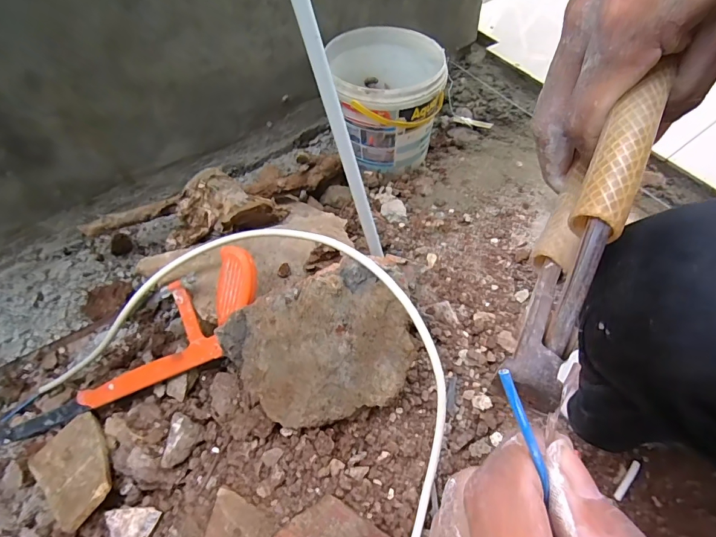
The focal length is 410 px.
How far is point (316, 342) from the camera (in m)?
0.423
